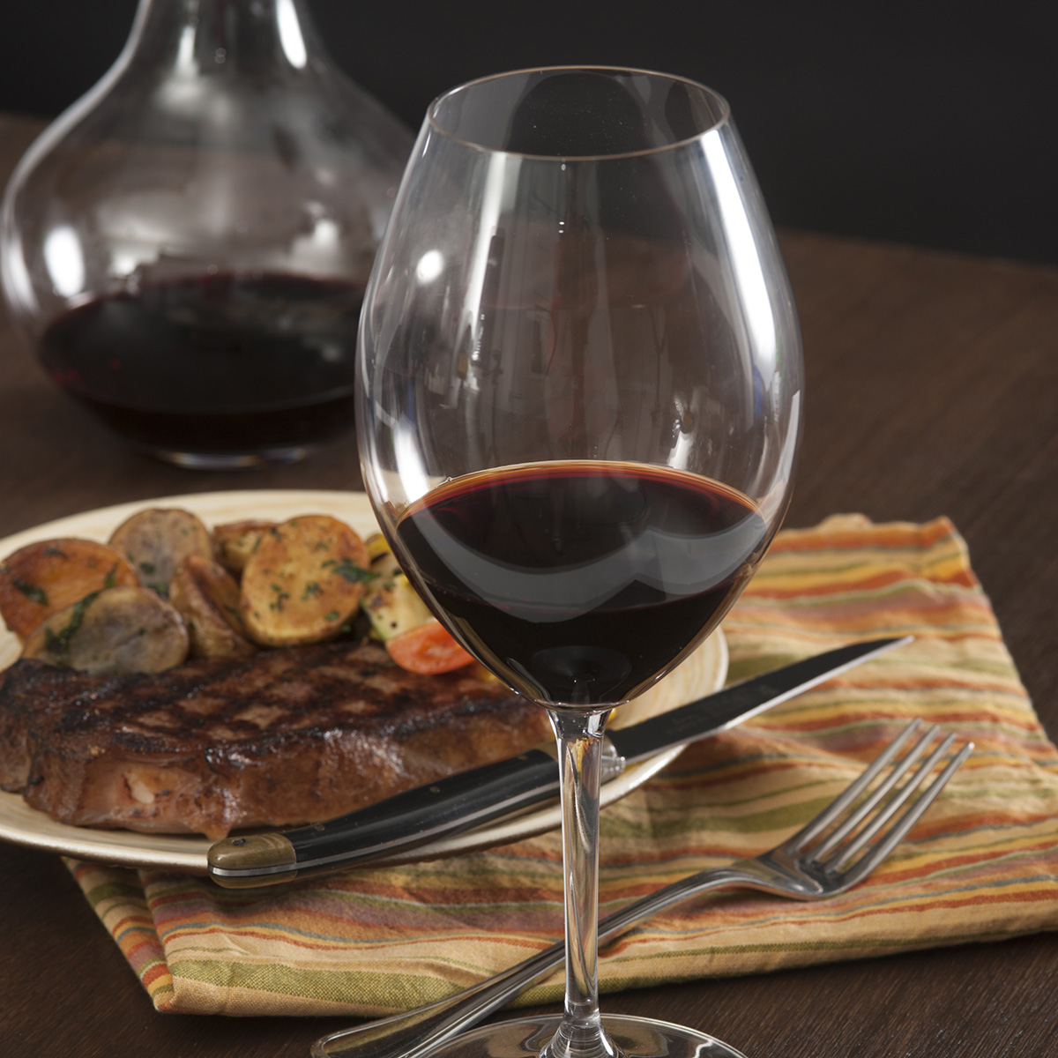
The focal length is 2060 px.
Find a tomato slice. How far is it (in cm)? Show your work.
Location: (428, 650)
Opposite edges: (386, 644), (473, 659)
Size in the image = √((473 − 386)² + (659 − 644)²) = 88 px
Actual size ≈ 2.6 cm
Depth = focal length × actual size / size in the image = 2060 × 2.6 / 88 = 60.9 cm
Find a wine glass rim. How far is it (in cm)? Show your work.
Location: (589, 70)
Opposite edges: (427, 115), (729, 110)
Size in the image = √((729 − 427)² + (115 − 110)²) = 302 px
Actual size ≈ 6.6 cm
Depth = focal length × actual size / size in the image = 2060 × 6.6 / 302 = 45.0 cm
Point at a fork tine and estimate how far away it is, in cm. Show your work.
Location: (904, 820)
Opposite edges: (842, 889), (972, 742)
Size in the image = √((972 − 842)² + (889 − 742)²) = 196 px
Actual size ≈ 5.4 cm
Depth = focal length × actual size / size in the image = 2060 × 5.4 / 196 = 56.8 cm
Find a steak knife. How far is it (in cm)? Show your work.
Location: (509, 784)
Opposite edges: (218, 879), (905, 641)
Size in the image = √((905 − 218)² + (879 − 641)²) = 727 px
Actual size ≈ 19.2 cm
Depth = focal length × actual size / size in the image = 2060 × 19.2 / 727 = 54.4 cm
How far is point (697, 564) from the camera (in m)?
0.453
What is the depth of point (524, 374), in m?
0.432
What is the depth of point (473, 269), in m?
0.432
